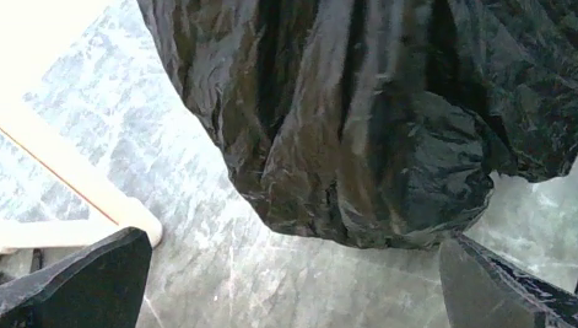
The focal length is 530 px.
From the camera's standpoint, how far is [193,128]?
0.57 m

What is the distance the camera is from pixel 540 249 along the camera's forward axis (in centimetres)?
36.8

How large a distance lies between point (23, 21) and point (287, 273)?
54.1 cm

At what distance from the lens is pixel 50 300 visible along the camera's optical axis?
0.10 meters

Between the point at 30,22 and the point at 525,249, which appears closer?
the point at 525,249

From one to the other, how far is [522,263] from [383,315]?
10.5cm

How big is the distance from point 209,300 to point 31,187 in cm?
29.7

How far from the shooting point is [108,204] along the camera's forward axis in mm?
438

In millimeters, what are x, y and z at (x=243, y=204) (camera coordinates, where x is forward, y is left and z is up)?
(489, 41, -37)

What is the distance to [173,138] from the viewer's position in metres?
0.58

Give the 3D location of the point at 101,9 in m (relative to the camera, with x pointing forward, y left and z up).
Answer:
(0.810, 0.280, 0.231)

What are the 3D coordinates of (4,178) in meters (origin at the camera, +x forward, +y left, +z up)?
(0.640, 0.336, -0.018)

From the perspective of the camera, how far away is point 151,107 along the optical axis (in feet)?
2.05

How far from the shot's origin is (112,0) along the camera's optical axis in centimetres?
81.5

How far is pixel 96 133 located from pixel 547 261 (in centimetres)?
49.8

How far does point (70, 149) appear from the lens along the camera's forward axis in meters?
0.41

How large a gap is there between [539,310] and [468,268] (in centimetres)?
3.3

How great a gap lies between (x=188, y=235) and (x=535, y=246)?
0.965 ft

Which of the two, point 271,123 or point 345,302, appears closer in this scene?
point 271,123

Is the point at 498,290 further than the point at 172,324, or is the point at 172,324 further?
the point at 172,324

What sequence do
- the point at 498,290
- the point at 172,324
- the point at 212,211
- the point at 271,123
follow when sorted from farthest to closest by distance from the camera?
the point at 212,211
the point at 172,324
the point at 271,123
the point at 498,290

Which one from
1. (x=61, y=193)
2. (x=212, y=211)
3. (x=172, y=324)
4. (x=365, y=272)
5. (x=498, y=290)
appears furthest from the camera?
(x=61, y=193)

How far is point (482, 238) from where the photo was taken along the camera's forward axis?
38.8 cm
